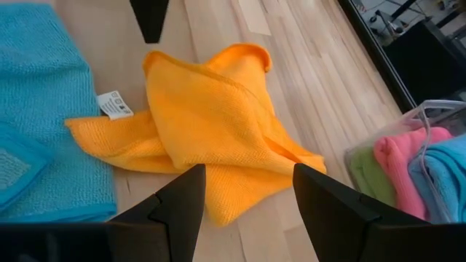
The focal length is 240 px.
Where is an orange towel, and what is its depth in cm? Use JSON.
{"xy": [209, 124], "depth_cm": 18.0}
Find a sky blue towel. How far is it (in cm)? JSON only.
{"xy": [26, 156], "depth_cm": 15.0}
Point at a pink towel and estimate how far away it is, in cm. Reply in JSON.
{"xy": [397, 148], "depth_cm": 26.1}
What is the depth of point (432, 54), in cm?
168.3
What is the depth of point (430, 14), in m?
2.494
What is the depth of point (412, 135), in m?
0.284
